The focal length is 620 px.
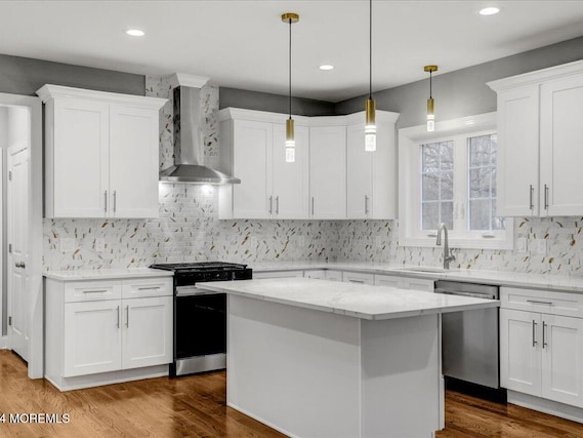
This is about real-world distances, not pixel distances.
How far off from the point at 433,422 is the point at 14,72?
4.16 metres

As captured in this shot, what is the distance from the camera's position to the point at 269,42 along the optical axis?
468 cm

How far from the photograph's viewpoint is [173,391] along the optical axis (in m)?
4.75

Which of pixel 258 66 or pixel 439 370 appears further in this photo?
pixel 258 66

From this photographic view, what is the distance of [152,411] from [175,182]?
2110mm

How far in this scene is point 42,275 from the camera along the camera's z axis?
5.16 m

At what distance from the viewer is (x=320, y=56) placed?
508 centimetres

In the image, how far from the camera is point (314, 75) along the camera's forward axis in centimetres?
570

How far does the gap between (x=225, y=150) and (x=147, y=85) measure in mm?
947

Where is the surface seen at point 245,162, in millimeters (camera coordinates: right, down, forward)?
(-444, -543, 5971)

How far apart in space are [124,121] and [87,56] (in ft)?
1.93

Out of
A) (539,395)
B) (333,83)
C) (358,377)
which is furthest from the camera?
(333,83)

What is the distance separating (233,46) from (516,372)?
3.17m

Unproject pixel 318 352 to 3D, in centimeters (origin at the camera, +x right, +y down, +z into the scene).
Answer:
(15, 74, 344)

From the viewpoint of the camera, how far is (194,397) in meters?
4.57

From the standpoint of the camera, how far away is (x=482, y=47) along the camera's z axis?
4.81 m

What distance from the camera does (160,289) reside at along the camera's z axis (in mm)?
5131

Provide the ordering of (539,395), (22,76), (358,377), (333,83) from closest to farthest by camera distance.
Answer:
(358,377)
(539,395)
(22,76)
(333,83)

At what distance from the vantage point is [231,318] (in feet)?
14.0

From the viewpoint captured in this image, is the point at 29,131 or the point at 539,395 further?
the point at 29,131

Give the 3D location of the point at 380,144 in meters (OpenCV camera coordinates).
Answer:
(0.87, -0.73, 6.05)

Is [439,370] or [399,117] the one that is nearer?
[439,370]

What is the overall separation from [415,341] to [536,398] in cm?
146
